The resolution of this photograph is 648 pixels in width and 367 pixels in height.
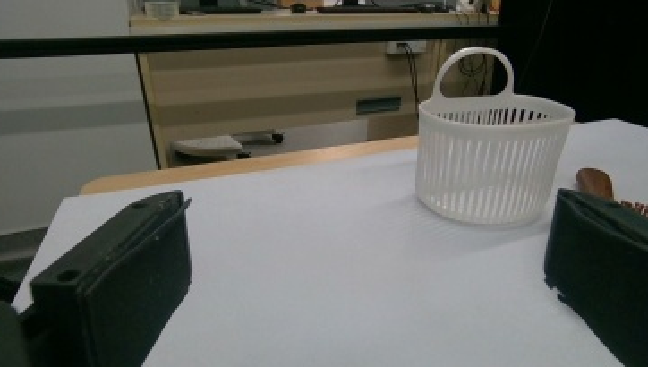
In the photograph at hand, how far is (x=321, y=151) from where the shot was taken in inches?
21.99

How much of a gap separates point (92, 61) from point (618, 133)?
4.458 ft

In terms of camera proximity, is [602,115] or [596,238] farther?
[602,115]

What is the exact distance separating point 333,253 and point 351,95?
53.19 inches

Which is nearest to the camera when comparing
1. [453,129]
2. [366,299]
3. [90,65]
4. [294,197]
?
[366,299]

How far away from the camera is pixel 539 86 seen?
1.43m

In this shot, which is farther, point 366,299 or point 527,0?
point 527,0

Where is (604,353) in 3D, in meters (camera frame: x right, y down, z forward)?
(0.159, 0.097, 0.219)

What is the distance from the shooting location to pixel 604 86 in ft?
4.58

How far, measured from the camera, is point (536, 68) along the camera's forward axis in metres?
1.39

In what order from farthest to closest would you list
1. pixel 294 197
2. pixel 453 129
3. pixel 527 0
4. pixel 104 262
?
pixel 527 0
pixel 294 197
pixel 453 129
pixel 104 262

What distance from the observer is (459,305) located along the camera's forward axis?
25.5 centimetres

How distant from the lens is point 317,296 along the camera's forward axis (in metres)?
0.26

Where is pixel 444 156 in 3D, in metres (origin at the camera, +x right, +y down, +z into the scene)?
(0.102, -0.023, 0.327)

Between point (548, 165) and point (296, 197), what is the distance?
230 mm

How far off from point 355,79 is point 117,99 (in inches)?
34.21

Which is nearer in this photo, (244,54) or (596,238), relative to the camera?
(596,238)

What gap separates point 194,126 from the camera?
1424 mm

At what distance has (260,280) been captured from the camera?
0.909 ft

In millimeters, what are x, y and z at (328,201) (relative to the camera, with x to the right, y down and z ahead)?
(4, 18, 386)

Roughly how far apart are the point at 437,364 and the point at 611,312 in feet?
0.52

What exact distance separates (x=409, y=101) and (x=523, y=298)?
1511mm

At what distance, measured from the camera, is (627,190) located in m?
0.41
